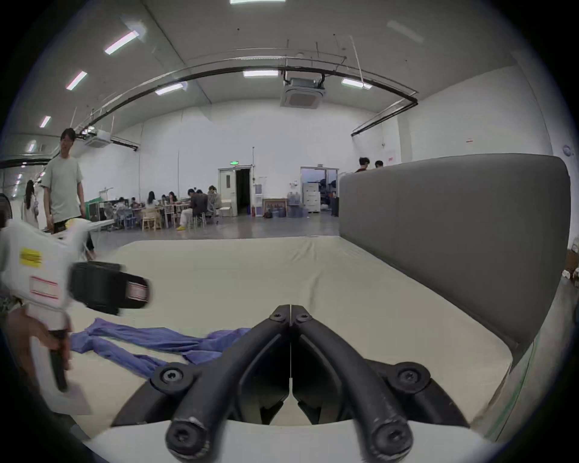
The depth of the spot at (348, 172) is 724 centimeters.
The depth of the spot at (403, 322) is 38 centimeters.
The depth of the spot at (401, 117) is 559 centimeters.
